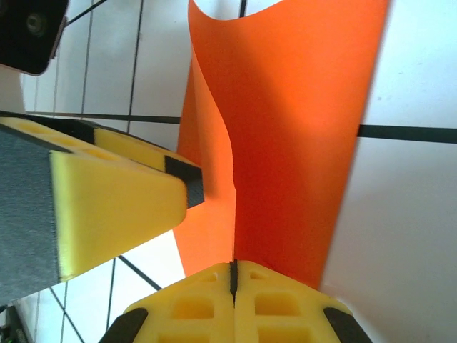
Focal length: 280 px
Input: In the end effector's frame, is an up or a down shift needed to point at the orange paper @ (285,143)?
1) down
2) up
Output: 2
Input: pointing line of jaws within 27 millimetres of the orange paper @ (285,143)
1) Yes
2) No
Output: 2
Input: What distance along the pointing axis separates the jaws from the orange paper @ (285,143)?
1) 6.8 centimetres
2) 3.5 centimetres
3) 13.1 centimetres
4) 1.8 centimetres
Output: 2
